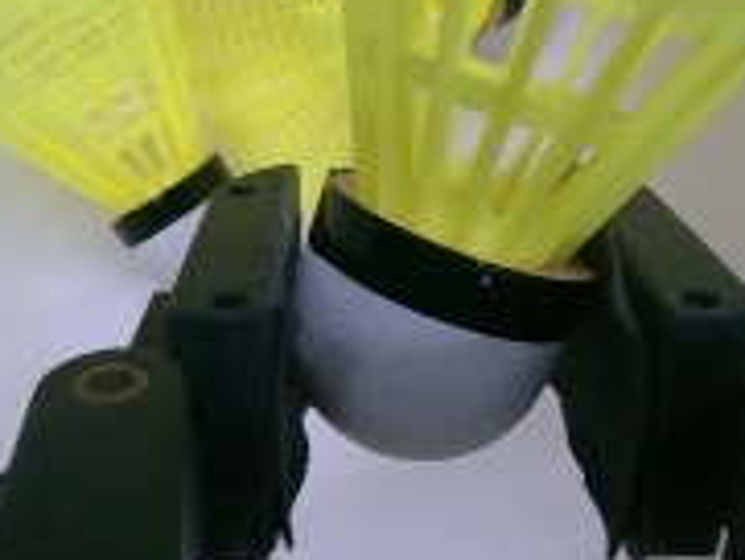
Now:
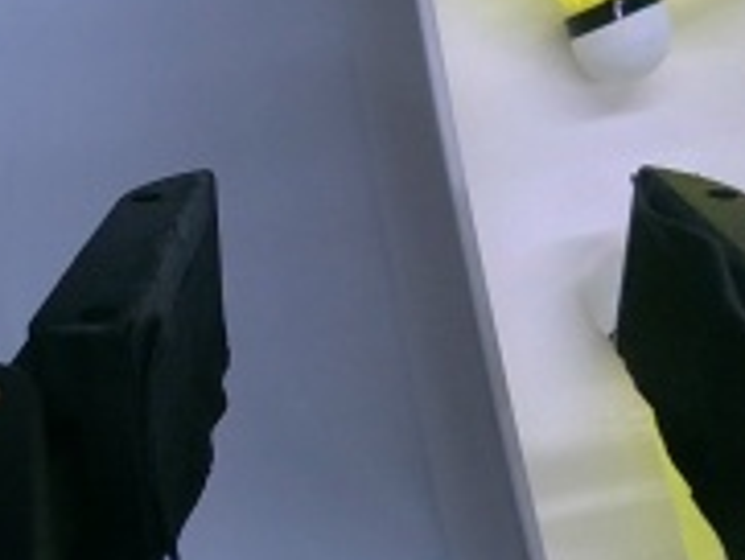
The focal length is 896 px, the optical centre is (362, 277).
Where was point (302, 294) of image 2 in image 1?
out of view
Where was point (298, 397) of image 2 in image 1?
out of view
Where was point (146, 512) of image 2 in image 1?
on the gripper
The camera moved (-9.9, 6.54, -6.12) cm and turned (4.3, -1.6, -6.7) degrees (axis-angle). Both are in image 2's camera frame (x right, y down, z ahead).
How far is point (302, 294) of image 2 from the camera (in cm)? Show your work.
Same point in image 1: out of view, so can't triangulate
Depth ≈ 25.5 cm
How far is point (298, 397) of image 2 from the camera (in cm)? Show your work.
Same point in image 1: out of view, so can't triangulate
Depth ≈ 25.3 cm
